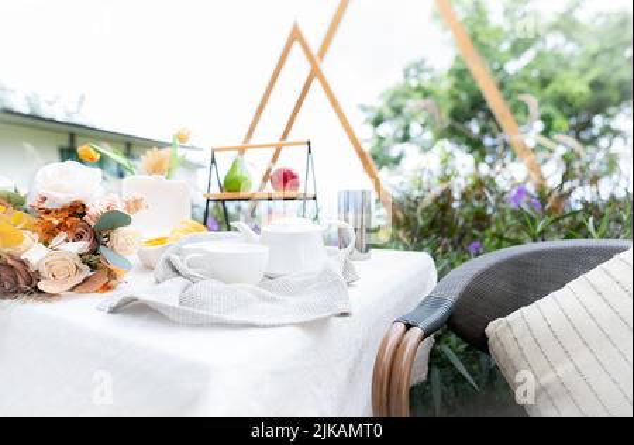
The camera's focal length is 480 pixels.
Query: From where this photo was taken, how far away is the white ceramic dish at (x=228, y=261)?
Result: Somewhere near 29.7 inches.
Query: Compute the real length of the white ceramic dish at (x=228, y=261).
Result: It measures roughly 5.2 inches.
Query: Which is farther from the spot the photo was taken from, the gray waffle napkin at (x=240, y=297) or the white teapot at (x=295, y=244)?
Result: The white teapot.
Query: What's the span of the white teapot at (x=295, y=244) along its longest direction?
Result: I make the white teapot at (x=295, y=244) about 8.5 inches.
